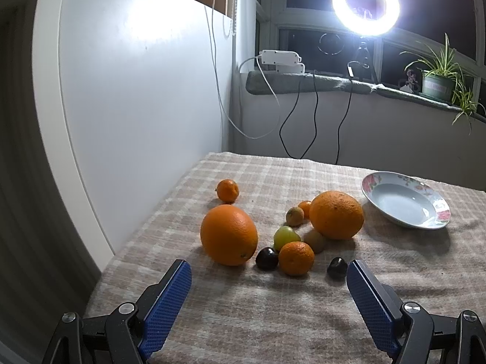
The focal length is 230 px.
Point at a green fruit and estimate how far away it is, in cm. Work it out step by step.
Location: (285, 236)
Endpoints: (272, 243), (295, 231)
Size in pixels = sqrt((295 - 272)**2 + (243 - 231)**2) = 26 px
Real size ~ 3.1 cm
Distance = focal length * real size / size in pixels = 230 * 3.1 / 26 = 27.4 cm
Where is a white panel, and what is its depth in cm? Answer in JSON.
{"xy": [134, 85], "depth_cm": 26.3}
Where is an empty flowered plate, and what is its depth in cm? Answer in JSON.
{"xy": [406, 200], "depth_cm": 37.7}
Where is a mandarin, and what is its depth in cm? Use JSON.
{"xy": [296, 258], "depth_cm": 23.5}
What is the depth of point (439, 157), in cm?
69.2
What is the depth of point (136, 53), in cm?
24.2
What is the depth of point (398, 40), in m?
1.012
